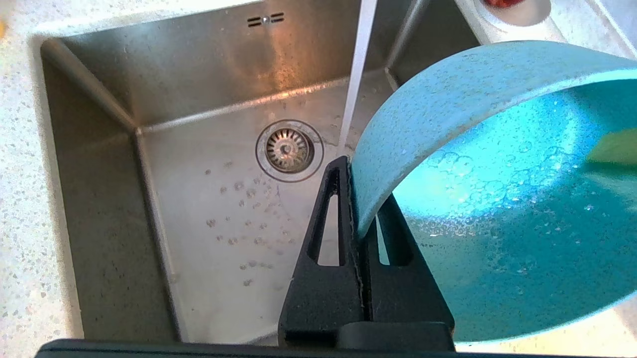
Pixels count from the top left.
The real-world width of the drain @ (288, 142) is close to 11.5 cm.
